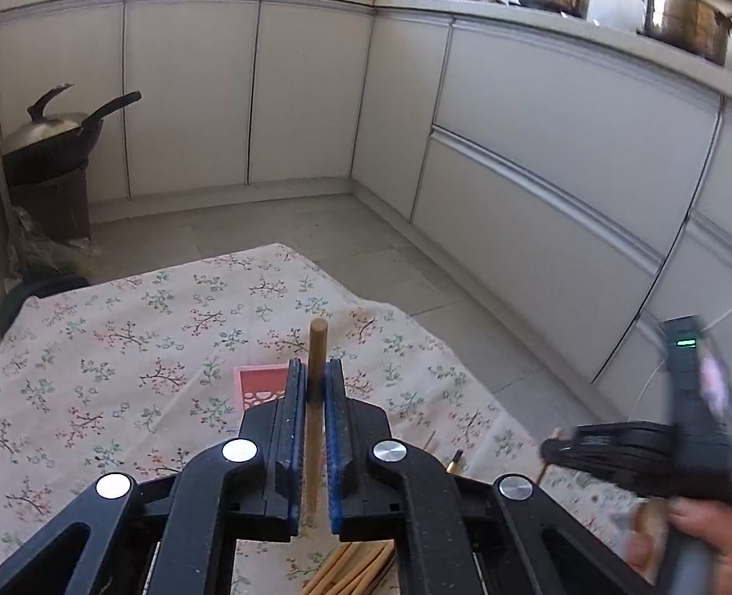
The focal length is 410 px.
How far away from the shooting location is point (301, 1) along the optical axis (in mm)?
985

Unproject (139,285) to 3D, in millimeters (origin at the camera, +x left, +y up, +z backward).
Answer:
(324, 14, -517)

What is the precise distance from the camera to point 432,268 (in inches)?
48.39

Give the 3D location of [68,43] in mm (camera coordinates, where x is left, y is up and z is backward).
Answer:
(778, 680, -699)

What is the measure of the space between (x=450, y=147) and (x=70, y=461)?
1.066 metres

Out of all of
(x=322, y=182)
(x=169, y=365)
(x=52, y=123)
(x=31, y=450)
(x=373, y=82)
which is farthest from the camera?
(x=322, y=182)

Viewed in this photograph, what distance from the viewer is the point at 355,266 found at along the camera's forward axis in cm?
117.0

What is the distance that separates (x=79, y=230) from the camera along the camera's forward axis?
855mm

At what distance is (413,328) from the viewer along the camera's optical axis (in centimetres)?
58.2

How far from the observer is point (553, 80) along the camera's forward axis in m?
0.708

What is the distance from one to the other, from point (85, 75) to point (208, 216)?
2.027ft

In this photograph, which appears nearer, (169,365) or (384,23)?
(169,365)

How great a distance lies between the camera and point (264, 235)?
1226 millimetres

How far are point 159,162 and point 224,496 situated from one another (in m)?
1.268

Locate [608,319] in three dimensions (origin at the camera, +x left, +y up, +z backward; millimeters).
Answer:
(-513, -53, -740)

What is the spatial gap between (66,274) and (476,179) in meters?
1.030

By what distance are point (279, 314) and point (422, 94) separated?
85.5 centimetres

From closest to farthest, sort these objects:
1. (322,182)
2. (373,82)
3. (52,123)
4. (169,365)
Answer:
1. (169,365)
2. (52,123)
3. (373,82)
4. (322,182)

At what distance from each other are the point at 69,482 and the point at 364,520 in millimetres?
382

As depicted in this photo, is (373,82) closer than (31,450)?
No

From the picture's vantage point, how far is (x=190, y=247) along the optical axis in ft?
3.600

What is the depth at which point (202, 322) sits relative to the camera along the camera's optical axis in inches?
19.50

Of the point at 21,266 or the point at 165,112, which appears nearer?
the point at 21,266
